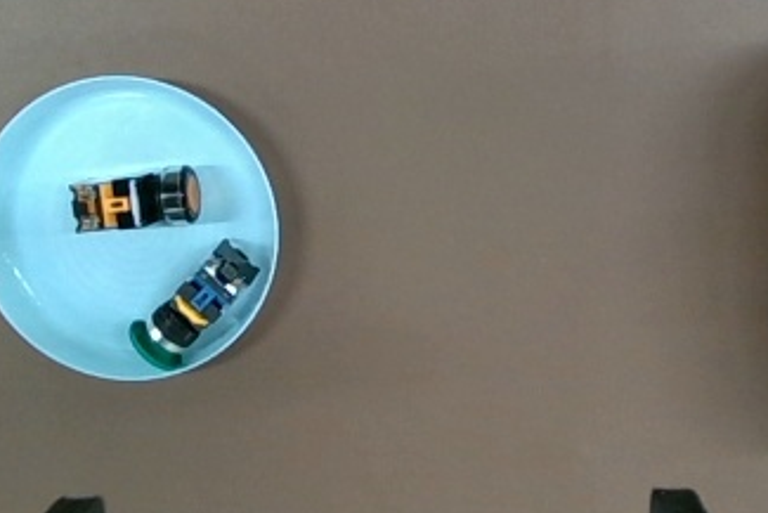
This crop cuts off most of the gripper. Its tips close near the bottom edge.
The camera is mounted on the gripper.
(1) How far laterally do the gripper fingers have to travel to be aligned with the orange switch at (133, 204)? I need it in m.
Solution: It's 0.166 metres to the left.
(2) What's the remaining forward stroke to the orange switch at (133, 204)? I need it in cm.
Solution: 35.8 centimetres more.
